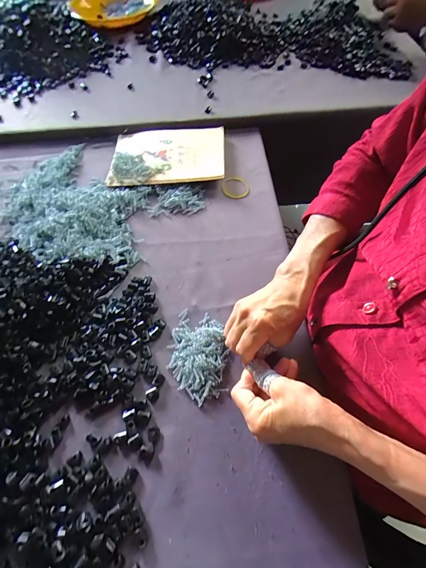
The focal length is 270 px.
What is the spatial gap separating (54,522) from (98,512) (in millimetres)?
43

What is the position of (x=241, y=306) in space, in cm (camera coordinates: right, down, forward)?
(3.2, 2.5, 30.7)

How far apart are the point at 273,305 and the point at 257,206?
0.231 metres

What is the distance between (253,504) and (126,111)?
823 mm

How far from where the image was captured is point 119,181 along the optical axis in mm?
486

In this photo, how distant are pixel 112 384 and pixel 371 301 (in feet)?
0.980

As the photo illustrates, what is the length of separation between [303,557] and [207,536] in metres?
0.089

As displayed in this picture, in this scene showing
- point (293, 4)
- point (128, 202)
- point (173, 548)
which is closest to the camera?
point (173, 548)

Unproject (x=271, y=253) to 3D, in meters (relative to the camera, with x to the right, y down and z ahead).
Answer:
(0.089, -0.046, 0.416)

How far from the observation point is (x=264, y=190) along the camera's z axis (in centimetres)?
48.0

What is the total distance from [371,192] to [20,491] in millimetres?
506

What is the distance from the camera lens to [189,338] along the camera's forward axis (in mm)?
348

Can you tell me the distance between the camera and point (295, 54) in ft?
2.176

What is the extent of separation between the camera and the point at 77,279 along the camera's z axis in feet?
1.251

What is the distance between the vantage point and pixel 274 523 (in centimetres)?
26.4

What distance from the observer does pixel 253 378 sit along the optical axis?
0.302 meters

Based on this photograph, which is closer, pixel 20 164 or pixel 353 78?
pixel 20 164

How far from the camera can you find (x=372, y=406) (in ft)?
0.877

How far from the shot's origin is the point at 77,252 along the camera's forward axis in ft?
1.314

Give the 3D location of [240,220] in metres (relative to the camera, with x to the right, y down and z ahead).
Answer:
(0.045, -0.104, 0.450)

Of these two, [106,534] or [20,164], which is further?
[20,164]

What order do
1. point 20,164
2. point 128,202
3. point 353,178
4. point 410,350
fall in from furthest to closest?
1. point 20,164
2. point 128,202
3. point 353,178
4. point 410,350

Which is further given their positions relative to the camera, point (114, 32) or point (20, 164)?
point (114, 32)
